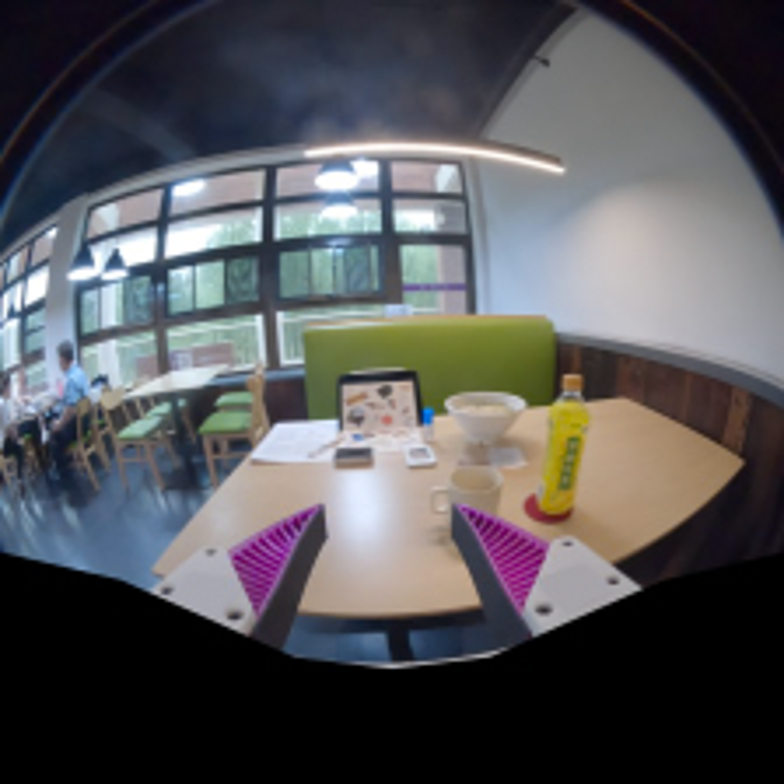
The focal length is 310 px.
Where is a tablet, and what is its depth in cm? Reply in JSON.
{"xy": [383, 400], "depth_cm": 89.5}
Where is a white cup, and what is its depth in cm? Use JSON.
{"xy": [470, 481], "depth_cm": 46.3}
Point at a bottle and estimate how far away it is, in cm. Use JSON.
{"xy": [568, 418], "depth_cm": 38.9}
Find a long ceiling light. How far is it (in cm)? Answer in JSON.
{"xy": [505, 152], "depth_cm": 94.0}
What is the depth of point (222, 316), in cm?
277.3
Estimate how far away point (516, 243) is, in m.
2.287
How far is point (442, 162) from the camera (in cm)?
292.1
